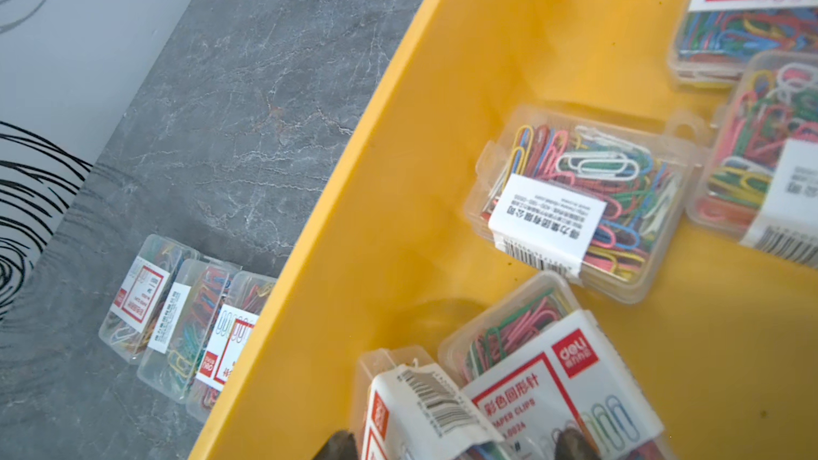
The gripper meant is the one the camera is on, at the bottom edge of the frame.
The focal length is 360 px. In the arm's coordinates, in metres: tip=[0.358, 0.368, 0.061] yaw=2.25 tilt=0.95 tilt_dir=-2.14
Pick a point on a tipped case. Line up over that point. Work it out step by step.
Tipped case: pixel (430, 457)
Spot straight below the gripper: (457, 448)
Offset right in the image ≈ -0.005 m
Offset up in the image ≈ -0.001 m
Image right, in the arm's axes = (cos(yaw), sin(yaw)) = (cos(2.25), sin(2.25)) = (-0.628, 0.778)
Image up, in the arm's axes = (-sin(yaw), cos(yaw)) = (-0.778, -0.628)
Move = offset right × image right + offset up × image up = -0.005 × (-0.628, 0.778) + (-0.001) × (-0.778, -0.628) = (0.004, -0.003) m
New position = tip + move = (0.358, 0.368) + (0.004, -0.003) = (0.362, 0.365) m
Length of the move = √(0.004² + (-0.003)²) = 0.005 m
Lined up to begin with (within 0.02 m)? 0.005 < 0.02, so yes
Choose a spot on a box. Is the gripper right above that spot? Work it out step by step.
Box: pixel (583, 203)
Spot straight below the gripper: (457, 448)
Offset right in the image ≈ 0.038 m
Offset up in the image ≈ 0.068 m
Image right, in the arm's axes = (cos(yaw), sin(yaw)) = (cos(2.25), sin(2.25)) = (-0.628, 0.778)
Image up, in the arm's axes = (-sin(yaw), cos(yaw)) = (-0.778, -0.628)
Move = offset right × image right + offset up × image up = 0.038 × (-0.628, 0.778) + 0.068 × (-0.778, -0.628) = (-0.077, -0.013) m
New position = tip + move = (0.358, 0.368) + (-0.077, -0.013) = (0.281, 0.355) m
Length of the move = √((-0.077)² + (-0.013)²) = 0.078 m
Lined up (within 0.02 m)? 0.078 ≥ 0.02, so no
